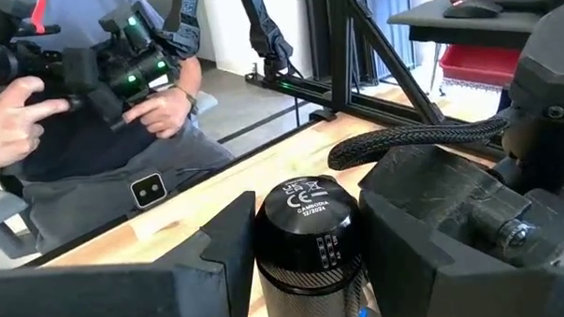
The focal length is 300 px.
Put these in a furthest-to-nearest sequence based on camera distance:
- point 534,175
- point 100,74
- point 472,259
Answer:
point 100,74 > point 534,175 > point 472,259

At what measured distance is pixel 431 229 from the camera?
75 mm

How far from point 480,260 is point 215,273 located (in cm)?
5.3

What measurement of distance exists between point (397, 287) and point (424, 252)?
18 mm

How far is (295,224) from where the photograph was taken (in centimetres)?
8.4

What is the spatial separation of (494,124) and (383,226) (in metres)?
0.105

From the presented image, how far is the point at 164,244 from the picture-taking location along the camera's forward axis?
1.189ft

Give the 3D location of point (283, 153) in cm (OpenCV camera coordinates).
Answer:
(0.3, -0.8, 50.4)

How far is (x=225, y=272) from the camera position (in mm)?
65

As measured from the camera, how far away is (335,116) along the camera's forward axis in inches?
23.31

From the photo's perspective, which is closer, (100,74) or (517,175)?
(517,175)

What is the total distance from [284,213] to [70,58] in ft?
1.229

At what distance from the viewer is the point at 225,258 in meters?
0.065

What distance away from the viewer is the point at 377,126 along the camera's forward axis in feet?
1.784

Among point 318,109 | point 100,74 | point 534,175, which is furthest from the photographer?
point 318,109

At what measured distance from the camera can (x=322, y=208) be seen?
88 millimetres

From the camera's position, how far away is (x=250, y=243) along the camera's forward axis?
0.089 metres

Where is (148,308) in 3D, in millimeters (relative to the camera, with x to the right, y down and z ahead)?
(-16, 18, 36)

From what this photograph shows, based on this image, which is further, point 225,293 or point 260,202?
point 260,202

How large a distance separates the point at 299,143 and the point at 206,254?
0.466 m

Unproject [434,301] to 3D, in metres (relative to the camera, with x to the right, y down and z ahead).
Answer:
(0.031, 0.029, 0.061)

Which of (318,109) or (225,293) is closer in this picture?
(225,293)
